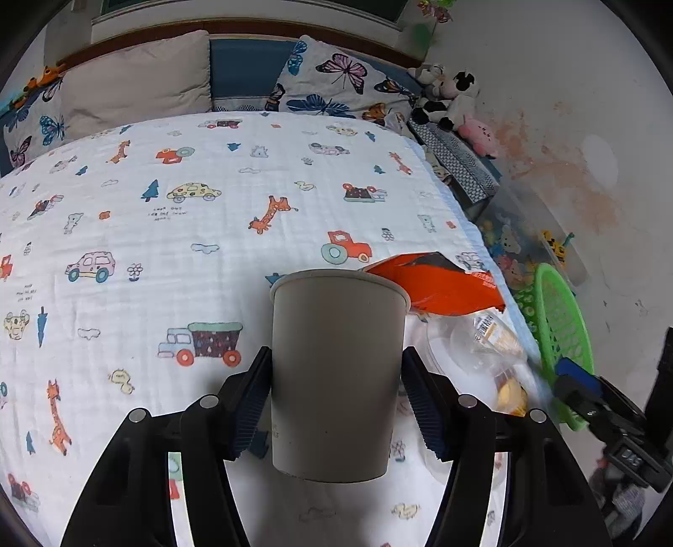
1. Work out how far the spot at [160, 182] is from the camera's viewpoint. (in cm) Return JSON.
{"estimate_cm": 19.2}
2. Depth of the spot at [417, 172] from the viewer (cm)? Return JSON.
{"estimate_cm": 33.4}
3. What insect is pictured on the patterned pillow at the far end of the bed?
Butterflies
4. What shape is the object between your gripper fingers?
A cylinder that tapers towards the bottom
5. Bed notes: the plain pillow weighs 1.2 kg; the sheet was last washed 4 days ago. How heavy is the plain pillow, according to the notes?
1.2 kg
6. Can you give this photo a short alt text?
A robot gripper holds a plain cup above a bed covered with a child's printed sheet.
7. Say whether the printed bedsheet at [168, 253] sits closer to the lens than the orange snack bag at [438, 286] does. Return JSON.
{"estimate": false}
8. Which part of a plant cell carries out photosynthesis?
The chloroplast
